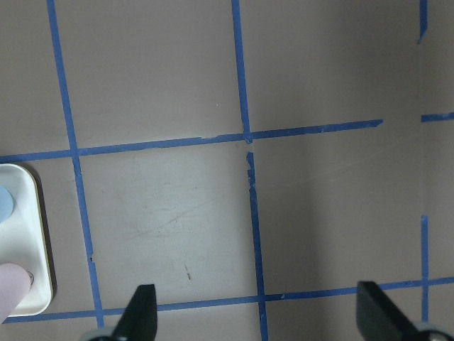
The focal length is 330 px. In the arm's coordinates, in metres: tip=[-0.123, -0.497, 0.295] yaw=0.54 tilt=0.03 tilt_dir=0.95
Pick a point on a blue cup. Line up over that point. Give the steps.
Blue cup: pixel (7, 204)
Spot straight below the gripper: (234, 190)
Error right in the image ≈ -0.311 m
Error up in the image ≈ -0.009 m
Image right, in the arm's axes = (cos(yaw), sin(yaw)) = (cos(0.54), sin(0.54)) = (0.858, 0.514)
Image up, in the arm's axes = (-sin(yaw), cos(yaw)) = (-0.514, 0.858)
Move = error right × image right + error up × image up = -0.311 × (0.858, 0.514) + (-0.009) × (-0.514, 0.858) = (-0.262, -0.168) m
Goal = tip + move = (-0.123, -0.497) + (-0.262, -0.168) = (-0.385, -0.665) m
Distance to move = √((-0.262)² + (-0.168)²) = 0.311 m
Lined up before moving (within 0.02 m)? 0.311 ≥ 0.02, so no
